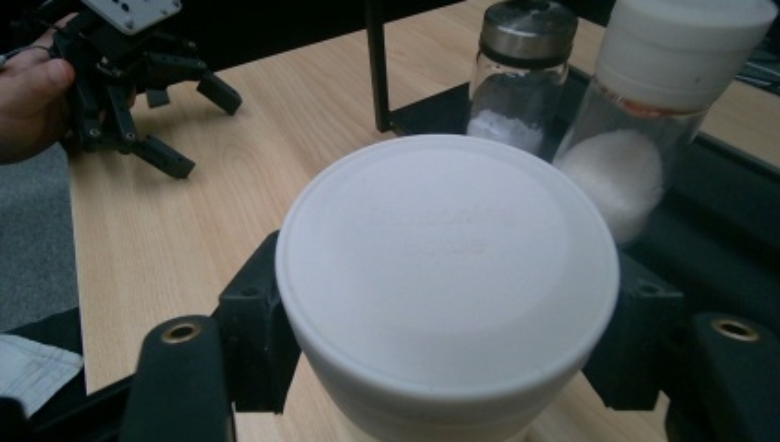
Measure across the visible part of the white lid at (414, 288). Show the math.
True size: about 5.8 cm
Endpoints: (278, 288), (617, 288)
Size in pixels = 617 - 278 = 339 px
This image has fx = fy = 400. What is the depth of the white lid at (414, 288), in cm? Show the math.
Distance = focal length * true size / size in pixels = 400 * 5.8 / 339 = 6.8 cm
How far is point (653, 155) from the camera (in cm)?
18.3
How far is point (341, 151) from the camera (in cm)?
32.4
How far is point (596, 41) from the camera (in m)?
0.446
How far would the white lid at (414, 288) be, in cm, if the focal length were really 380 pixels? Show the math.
Distance = focal length * true size / size in pixels = 380 * 5.8 / 339 = 6.5 cm
